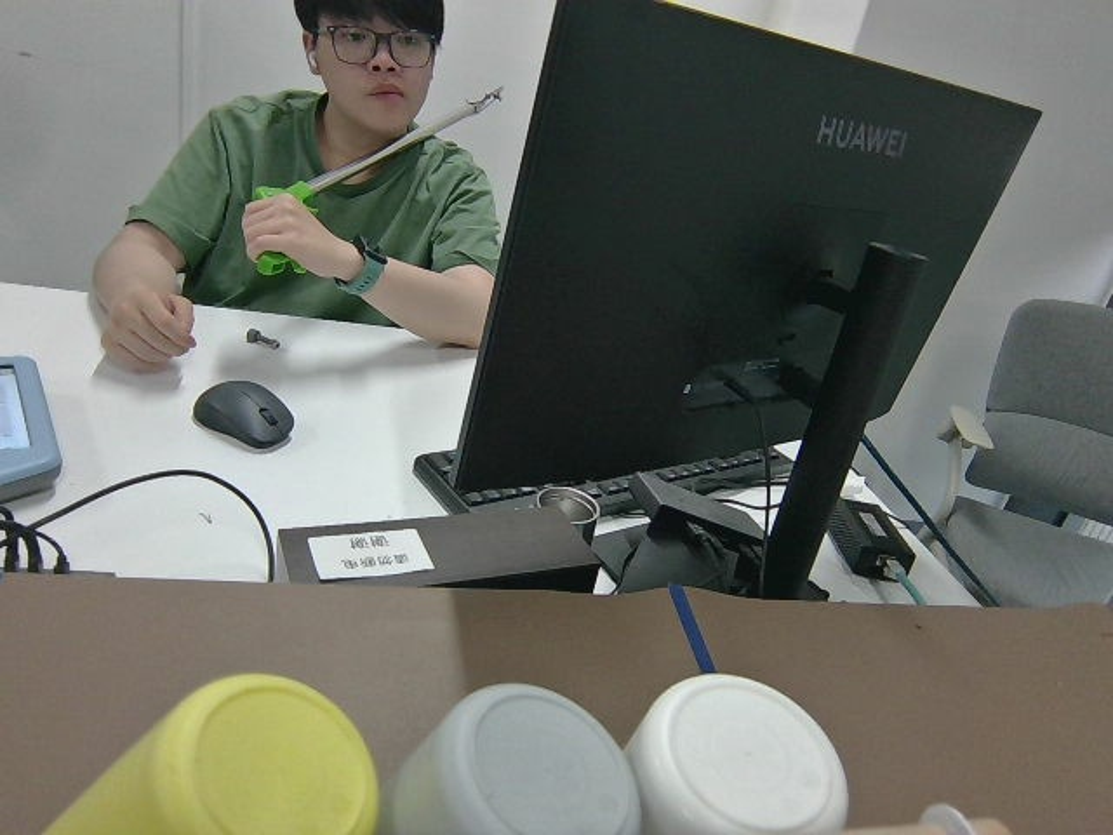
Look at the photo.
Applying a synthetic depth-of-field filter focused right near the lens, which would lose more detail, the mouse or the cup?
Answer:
The mouse.
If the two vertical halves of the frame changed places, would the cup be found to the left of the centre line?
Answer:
Yes.
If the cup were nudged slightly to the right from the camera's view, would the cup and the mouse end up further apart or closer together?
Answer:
Further apart.
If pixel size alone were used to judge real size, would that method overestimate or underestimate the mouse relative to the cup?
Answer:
Underestimate.
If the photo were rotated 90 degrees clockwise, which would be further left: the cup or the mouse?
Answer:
The cup.
